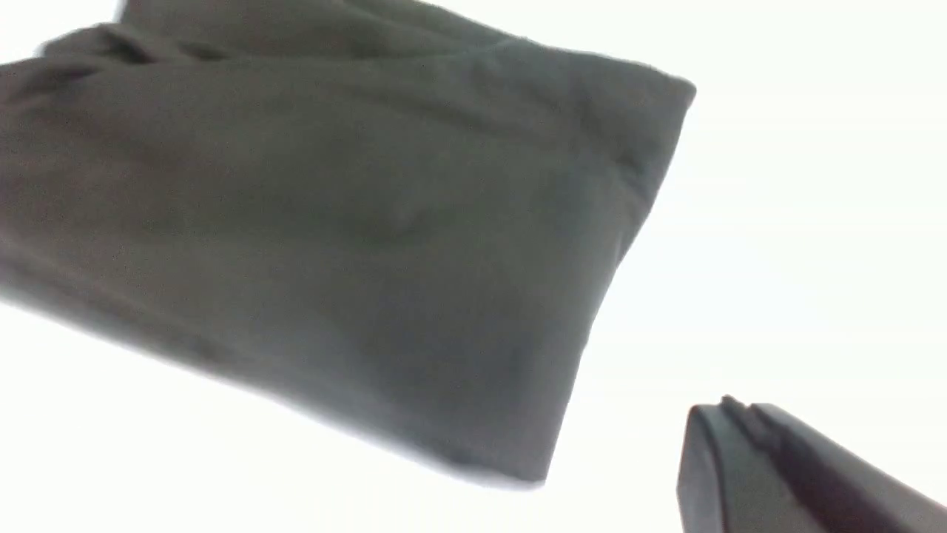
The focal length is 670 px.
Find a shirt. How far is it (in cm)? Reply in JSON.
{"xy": [334, 222], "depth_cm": 31.9}
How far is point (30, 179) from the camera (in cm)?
33.6
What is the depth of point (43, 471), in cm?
33.2
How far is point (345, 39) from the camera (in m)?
0.382
